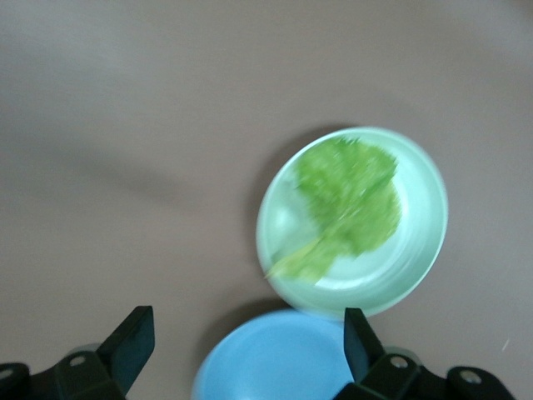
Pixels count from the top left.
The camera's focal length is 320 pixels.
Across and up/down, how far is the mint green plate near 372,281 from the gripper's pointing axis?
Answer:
The gripper should go 12.6 centimetres to the right and 4.2 centimetres down.
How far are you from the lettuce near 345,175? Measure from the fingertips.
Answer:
Looks like 20.0 centimetres.
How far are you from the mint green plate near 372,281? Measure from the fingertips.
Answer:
Looks like 23.4 centimetres.
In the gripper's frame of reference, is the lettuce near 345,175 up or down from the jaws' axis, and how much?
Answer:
For the arm to point straight at the lettuce near 345,175, its up/down shift in gripper coordinates is 7.6 centimetres up.
